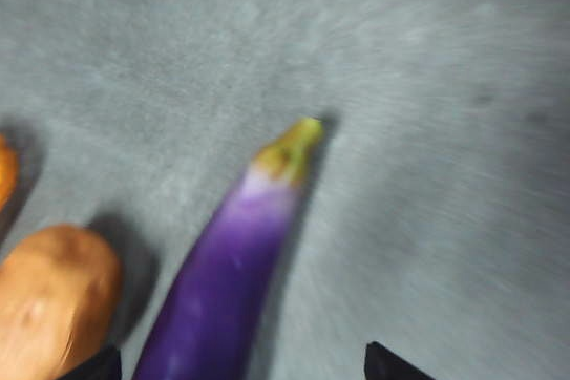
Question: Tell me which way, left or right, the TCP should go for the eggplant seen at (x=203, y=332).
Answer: Left, I think.

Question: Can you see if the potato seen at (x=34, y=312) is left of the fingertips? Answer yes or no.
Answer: yes

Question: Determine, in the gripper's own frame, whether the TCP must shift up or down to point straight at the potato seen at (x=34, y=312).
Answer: It's down in the gripper's frame.

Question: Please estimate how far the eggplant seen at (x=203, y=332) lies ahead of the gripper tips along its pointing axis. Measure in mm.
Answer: The eggplant seen at (x=203, y=332) is 66 mm ahead.

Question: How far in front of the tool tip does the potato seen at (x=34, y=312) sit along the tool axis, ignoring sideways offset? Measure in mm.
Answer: 80 mm more.

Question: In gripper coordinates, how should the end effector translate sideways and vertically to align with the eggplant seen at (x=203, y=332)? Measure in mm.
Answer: Move 17 mm left and 32 mm down.

